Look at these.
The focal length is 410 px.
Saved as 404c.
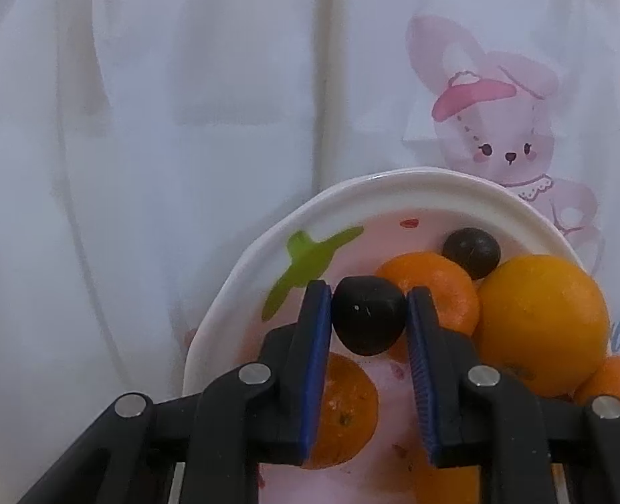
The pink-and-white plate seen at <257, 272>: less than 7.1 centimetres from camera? no
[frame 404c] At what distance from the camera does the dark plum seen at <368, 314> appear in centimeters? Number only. 11.5
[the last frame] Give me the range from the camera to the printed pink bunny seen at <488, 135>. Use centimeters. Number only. 18.1
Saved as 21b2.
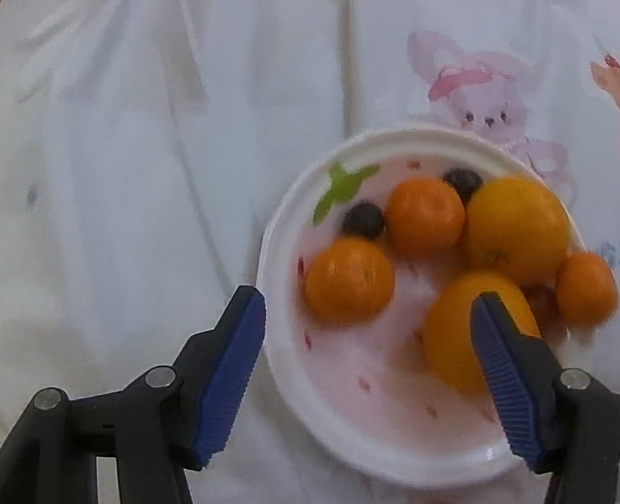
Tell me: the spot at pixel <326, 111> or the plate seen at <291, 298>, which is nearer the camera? plate seen at <291, 298>
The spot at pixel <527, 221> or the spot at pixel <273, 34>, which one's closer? spot at pixel <527, 221>
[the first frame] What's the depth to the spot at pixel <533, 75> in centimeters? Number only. 19.3
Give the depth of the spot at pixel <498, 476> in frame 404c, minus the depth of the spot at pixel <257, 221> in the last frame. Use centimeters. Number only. -15.6
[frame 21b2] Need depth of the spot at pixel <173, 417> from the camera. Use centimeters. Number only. 7.7
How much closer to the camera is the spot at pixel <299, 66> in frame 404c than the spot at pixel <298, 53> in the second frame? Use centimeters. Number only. 8.1
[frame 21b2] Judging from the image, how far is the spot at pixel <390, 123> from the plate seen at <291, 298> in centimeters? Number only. 12.2
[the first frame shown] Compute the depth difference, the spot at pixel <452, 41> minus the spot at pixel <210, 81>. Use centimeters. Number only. 3.7
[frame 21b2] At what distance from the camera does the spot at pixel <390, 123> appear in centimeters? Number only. 23.9
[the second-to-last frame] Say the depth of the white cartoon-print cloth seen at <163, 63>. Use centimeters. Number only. 14.4
